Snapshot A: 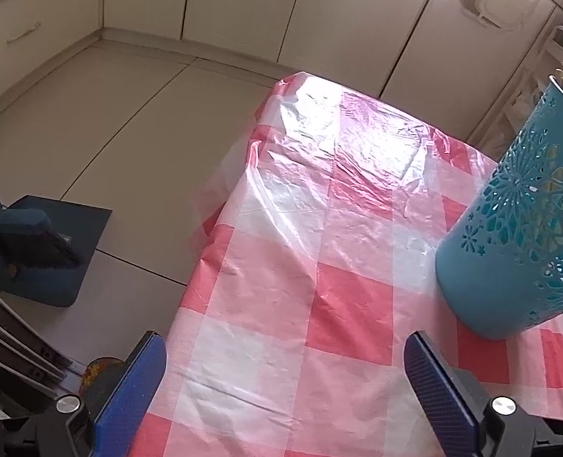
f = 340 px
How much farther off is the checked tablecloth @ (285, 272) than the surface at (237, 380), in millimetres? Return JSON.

{"answer_mm": 43}

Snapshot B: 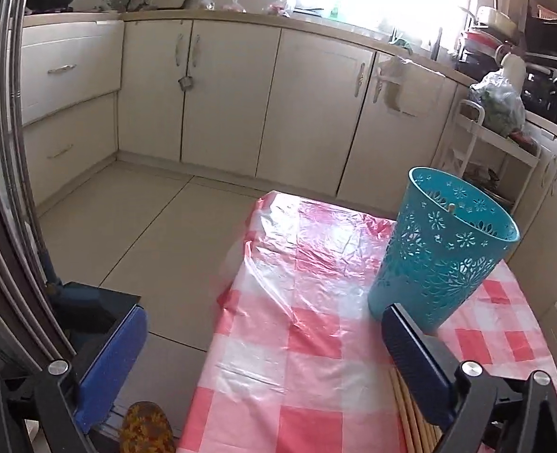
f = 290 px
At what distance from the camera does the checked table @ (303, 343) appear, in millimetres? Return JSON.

{"answer_mm": 266}

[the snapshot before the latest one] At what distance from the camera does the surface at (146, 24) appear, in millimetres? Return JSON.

{"answer_mm": 1027}

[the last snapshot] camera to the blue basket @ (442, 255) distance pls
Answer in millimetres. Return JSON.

{"answer_mm": 223}

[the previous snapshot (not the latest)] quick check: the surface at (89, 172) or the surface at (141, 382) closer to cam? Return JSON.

{"answer": "surface at (141, 382)"}

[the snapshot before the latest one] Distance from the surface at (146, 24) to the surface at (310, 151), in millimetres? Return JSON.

{"answer_mm": 1166}

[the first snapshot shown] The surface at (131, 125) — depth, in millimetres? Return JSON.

{"answer_mm": 854}

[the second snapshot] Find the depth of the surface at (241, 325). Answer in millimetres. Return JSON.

{"answer_mm": 266}

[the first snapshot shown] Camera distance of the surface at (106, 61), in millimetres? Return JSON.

{"answer_mm": 1016}

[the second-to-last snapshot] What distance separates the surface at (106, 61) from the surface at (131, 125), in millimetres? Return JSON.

{"answer_mm": 432}

